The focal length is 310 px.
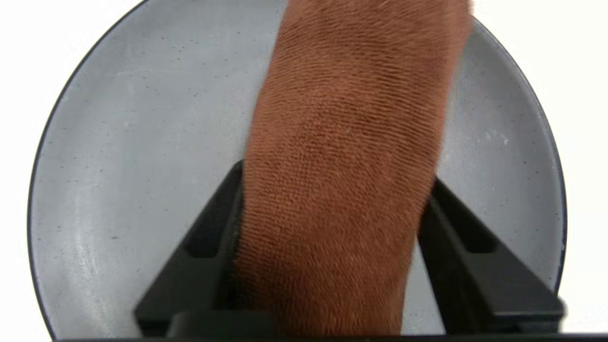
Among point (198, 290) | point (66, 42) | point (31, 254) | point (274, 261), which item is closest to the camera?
point (198, 290)

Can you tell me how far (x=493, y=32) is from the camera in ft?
0.53

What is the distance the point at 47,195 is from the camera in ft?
0.45

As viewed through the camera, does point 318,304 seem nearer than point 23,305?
Yes

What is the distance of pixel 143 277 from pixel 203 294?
9.6 cm

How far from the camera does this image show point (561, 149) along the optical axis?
15.2 centimetres

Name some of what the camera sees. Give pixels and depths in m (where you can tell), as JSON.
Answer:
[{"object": "plate", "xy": [142, 118], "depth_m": 0.151}, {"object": "towel", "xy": [346, 143]}]

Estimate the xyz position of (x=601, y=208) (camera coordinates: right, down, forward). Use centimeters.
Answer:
(14.6, 2.0, 14.8)

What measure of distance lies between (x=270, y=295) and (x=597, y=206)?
0.541ft

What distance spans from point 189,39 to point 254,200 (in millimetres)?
97

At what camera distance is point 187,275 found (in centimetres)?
7.5

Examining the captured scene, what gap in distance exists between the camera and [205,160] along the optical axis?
0.15m

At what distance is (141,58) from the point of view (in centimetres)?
14.5

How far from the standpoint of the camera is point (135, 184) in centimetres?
15.0

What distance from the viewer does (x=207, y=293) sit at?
2.77 inches

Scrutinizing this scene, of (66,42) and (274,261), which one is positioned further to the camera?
(66,42)

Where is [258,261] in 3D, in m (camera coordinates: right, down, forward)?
(-0.013, 0.029, 0.095)

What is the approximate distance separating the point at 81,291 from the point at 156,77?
106mm
